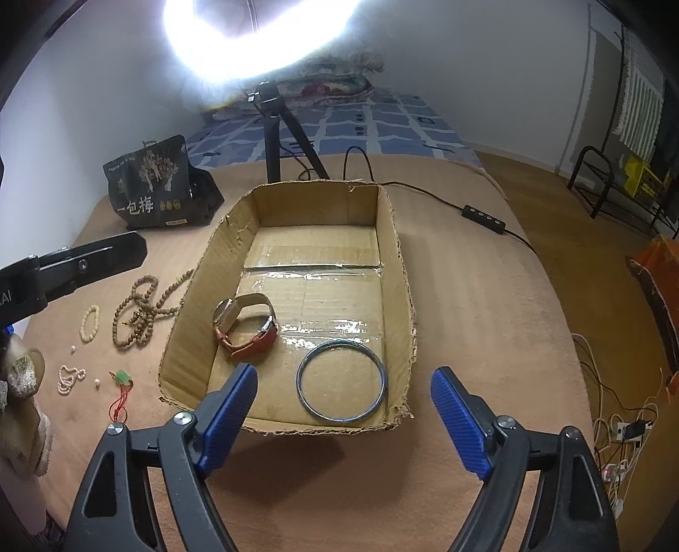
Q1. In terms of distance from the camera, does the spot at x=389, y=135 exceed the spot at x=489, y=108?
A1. No

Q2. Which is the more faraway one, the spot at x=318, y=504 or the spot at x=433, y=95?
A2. The spot at x=433, y=95, by depth.

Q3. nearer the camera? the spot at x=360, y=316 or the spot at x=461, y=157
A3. That would be the spot at x=360, y=316.

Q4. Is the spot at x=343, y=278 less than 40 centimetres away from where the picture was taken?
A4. Yes

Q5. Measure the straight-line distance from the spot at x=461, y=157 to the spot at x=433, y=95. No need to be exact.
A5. The distance is about 106 centimetres.

